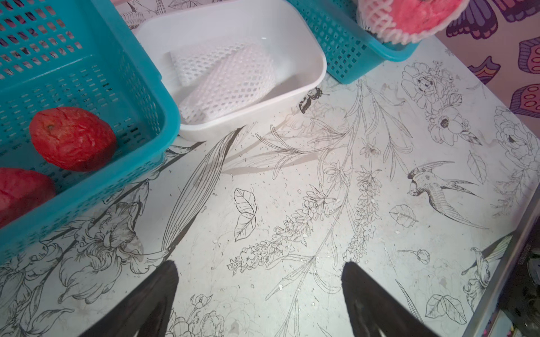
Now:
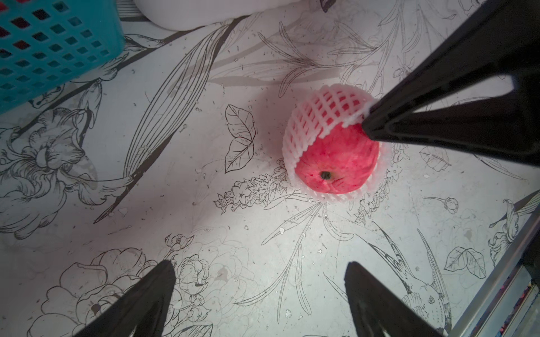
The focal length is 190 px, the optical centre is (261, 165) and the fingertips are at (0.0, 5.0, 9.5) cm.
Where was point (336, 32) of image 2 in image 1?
[312, 126]
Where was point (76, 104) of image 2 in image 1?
[131, 198]
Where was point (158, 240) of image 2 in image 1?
[186, 300]
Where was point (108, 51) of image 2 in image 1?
[156, 163]
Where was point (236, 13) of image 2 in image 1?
[241, 125]
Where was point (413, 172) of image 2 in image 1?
[385, 229]
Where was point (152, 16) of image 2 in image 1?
[185, 135]
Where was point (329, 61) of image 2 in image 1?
[309, 148]
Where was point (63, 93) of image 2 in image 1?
[123, 191]
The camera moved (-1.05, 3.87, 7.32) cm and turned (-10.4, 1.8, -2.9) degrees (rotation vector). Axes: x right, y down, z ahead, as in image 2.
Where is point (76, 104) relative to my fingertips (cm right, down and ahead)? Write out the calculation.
Match in image 1: (131, 198)
Lens distortion: small, but non-square pixels can throw off triangulation
Estimated depth ≈ 16.8 cm
Right of the camera ≈ -16.4 cm
Down from the camera ≈ -5.1 cm
Offset = (right, down, depth) - fingertips = (-16.4, -5.1, 16.8) - (0.0, 5.0, 9.5) = (-16.4, -10.1, 7.3) cm
Is that point where the fingertips would close? no
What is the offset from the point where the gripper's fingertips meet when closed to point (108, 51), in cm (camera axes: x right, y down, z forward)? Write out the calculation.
Match in image 1: (156, 163)
Lens distortion: small, but non-square pixels can throw off triangulation
Estimated depth ≈ 16.2 cm
Right of the camera ≈ -13.0 cm
Down from the camera ≈ -9.2 cm
Offset = (right, down, depth) - fingertips = (-13.0, -9.2, 16.2) - (0.0, 5.0, 9.5) = (-13.0, -14.2, 6.7) cm
Is that point where the fingertips would close? no
